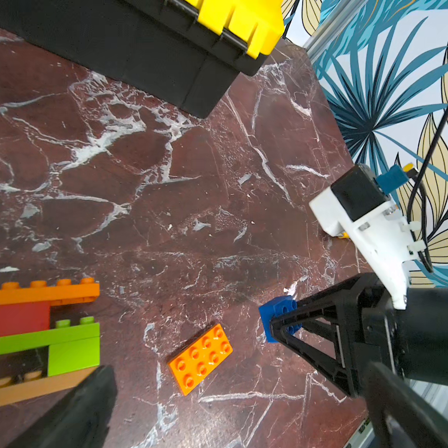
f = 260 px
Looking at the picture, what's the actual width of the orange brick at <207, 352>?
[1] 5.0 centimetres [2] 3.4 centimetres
2
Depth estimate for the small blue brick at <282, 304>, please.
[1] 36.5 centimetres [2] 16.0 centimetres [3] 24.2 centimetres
3
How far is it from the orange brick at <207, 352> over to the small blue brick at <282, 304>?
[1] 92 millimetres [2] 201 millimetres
1
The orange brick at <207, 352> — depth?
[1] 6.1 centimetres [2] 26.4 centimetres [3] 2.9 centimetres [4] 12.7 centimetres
2
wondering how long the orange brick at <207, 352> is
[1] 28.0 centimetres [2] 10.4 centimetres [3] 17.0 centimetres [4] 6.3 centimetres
4
